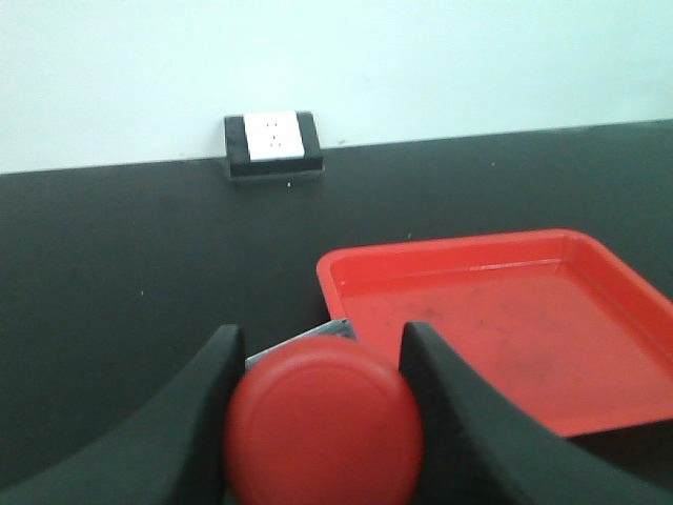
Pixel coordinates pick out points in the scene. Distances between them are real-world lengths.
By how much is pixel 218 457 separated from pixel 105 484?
1.4 centimetres

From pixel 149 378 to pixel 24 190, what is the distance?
1.493ft

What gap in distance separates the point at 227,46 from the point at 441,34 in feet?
1.15

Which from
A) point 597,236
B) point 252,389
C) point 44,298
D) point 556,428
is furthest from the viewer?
point 597,236

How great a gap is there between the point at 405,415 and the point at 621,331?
0.52 metres

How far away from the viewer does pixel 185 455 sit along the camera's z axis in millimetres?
70

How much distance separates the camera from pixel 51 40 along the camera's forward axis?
0.73 metres

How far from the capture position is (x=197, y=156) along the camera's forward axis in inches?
34.36

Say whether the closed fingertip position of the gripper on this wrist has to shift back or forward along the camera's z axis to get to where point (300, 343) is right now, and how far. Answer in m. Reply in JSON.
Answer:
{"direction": "back", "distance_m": 0.018}

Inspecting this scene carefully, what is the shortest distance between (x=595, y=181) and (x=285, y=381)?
847 mm

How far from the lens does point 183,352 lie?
489 millimetres

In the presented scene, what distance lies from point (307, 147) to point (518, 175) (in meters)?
0.34

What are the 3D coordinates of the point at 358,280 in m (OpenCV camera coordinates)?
(0.035, 0.056, 0.575)

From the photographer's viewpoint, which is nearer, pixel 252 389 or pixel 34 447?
pixel 252 389

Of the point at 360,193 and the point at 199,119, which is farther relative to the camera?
the point at 199,119

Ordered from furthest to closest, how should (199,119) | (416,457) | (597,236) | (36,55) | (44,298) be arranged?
(199,119) > (36,55) > (597,236) > (44,298) > (416,457)

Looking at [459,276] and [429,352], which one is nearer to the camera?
[429,352]

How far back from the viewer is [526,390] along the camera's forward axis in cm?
45.1

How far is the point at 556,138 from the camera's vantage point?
3.192 feet

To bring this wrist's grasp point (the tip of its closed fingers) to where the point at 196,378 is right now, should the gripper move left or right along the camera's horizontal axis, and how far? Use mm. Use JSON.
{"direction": "left", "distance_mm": 23}

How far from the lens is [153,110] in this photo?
0.82 m

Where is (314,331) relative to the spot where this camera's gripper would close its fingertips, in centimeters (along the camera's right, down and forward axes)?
(-1.2, 6.9, 38.4)

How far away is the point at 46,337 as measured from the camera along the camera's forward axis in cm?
50.5

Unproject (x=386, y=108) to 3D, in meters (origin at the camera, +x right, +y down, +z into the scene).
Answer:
(0.104, -0.212, 0.912)

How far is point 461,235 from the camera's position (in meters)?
0.67

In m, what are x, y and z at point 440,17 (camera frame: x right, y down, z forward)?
(0.183, -0.345, 0.851)

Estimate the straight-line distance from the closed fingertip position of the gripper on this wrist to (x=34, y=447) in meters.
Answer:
0.38
